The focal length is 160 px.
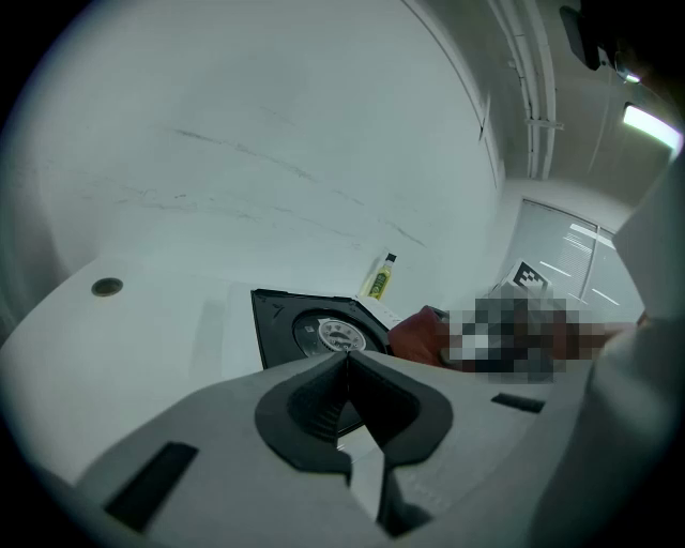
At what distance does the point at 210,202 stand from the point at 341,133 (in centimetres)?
37.9

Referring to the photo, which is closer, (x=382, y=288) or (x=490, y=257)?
(x=382, y=288)

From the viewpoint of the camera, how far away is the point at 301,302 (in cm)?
25.9

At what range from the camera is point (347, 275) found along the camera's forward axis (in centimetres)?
58.6

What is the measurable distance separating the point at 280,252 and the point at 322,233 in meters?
0.13

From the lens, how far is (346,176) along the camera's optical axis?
1.406 feet

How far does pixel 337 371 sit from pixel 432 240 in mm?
938

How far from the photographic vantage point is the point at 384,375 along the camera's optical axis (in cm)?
7.0

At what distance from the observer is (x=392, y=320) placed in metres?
0.32

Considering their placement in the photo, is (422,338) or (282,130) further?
(282,130)

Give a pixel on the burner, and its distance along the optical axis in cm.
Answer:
[328,335], 20.3 cm

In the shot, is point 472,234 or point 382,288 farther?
point 472,234

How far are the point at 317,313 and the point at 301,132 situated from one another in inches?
16.46

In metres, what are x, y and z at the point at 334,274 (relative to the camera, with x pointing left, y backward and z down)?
(0.034, -0.550, 0.005)

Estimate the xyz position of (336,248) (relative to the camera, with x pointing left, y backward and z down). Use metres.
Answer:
(0.025, -0.514, -0.079)

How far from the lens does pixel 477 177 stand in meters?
0.94

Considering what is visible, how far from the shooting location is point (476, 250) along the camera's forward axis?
1527 mm

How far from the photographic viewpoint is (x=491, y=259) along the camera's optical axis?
1.77 m
